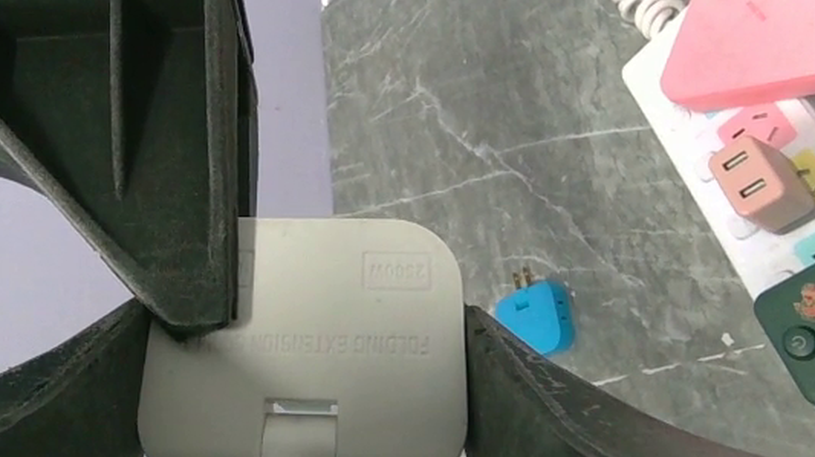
Input: The blue two-pin plug: move left or right to align with the gripper? Answer in JSON.
Output: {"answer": "left"}
Input: The blue two-pin plug stays where it is. Does the brown USB adapter at (x=769, y=194) need to be moved left or right to reach it? Answer in JSON.
Output: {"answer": "left"}
Input: The blue two-pin plug: which way does the white adapter at (x=305, y=404) have to move to get there, right or left? Answer in JSON.
Output: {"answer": "right"}
Input: Using the blue two-pin plug as the origin, is the brown USB adapter at (x=769, y=194) up or down along the image's vertical axis? Answer in JSON.
Output: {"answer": "up"}
Input: Against the white adapter at (x=305, y=404), is the brown USB adapter at (x=769, y=194) farther from or nearer to the camera? Reply farther or closer. Answer in JSON.
Output: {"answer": "farther"}
Input: Along the camera's depth axis, is the white adapter at (x=305, y=404) closer or farther than the blue two-pin plug? Answer in JSON.
Output: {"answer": "closer"}
Input: Which direction on screen, down or up, brings the white adapter at (x=305, y=404) to the brown USB adapter at (x=769, y=194)? Answer in JSON.
Output: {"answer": "up"}
